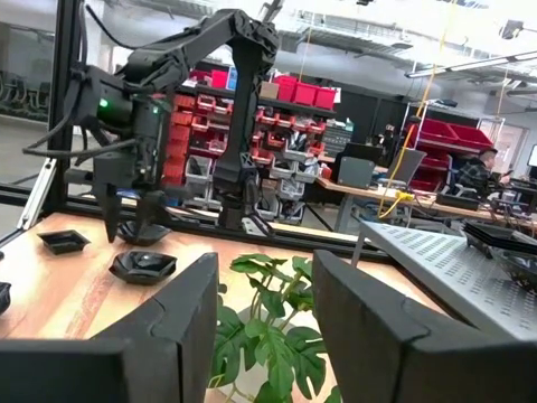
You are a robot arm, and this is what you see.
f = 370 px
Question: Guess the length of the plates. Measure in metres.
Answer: about 0.086 meters

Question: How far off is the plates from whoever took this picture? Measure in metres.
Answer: about 0.516 meters

